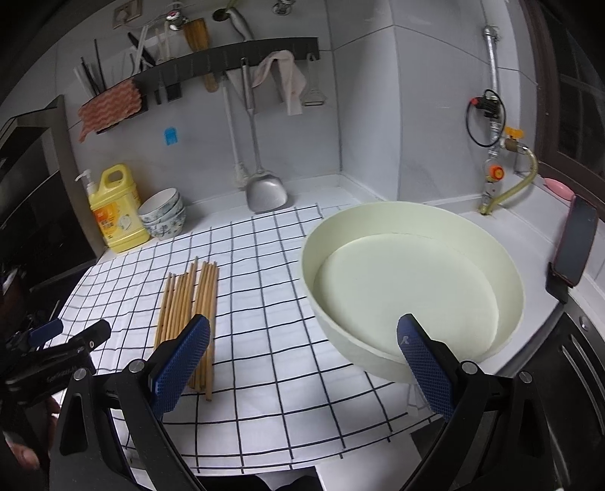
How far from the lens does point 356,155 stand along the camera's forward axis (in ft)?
1.721

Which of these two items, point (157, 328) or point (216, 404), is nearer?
point (216, 404)

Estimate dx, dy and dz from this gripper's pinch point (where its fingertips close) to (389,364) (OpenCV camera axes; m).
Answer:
(0.066, 0.048, 0.031)

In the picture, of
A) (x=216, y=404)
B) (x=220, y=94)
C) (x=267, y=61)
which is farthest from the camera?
(x=220, y=94)

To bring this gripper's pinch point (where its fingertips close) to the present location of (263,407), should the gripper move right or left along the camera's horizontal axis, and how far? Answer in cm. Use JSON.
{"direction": "left", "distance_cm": 4.2}

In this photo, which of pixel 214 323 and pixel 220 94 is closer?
pixel 214 323

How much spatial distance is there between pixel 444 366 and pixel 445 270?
0.911 feet

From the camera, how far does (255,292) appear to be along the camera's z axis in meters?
0.335

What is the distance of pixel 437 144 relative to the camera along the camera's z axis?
36.2 centimetres

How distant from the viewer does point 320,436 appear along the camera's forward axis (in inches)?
6.60

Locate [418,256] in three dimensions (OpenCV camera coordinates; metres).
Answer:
(0.176, -0.003, 0.325)

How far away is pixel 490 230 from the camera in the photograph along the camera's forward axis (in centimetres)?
40.3

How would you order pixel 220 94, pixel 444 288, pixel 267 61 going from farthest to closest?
pixel 220 94 > pixel 267 61 > pixel 444 288

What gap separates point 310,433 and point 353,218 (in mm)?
299

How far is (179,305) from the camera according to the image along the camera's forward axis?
0.319m

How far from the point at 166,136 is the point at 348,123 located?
43.4 cm

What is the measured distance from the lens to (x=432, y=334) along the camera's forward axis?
0.222 m

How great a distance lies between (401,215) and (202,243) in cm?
38.8

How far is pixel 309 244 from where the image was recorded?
291mm

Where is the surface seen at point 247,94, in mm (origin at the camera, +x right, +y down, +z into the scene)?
(-120, -349, 396)

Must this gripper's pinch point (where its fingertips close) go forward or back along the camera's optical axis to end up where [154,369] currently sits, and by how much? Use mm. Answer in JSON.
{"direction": "back", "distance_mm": 65}

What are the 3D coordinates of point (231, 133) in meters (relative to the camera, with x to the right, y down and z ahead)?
(-0.173, -0.302, 0.484)

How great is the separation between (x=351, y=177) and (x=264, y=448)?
0.596 metres

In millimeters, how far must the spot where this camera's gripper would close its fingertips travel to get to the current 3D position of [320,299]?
155

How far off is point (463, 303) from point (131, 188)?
68.8 centimetres

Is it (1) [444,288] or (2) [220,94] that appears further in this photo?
(2) [220,94]

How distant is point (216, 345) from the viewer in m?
0.264
